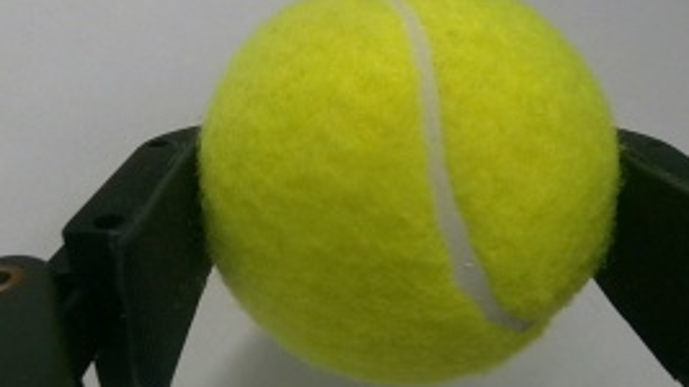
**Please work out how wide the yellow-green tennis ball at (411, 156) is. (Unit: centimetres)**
5.2 centimetres

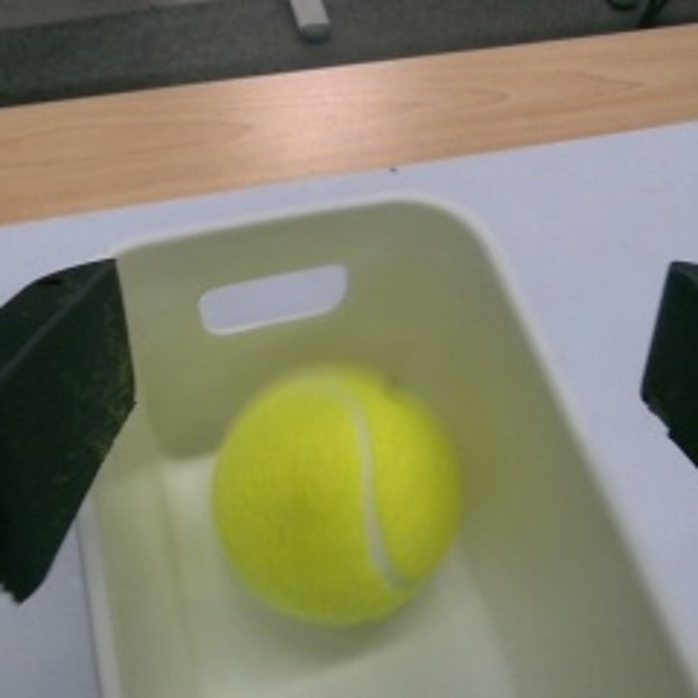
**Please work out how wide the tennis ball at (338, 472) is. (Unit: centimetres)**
6.2 centimetres

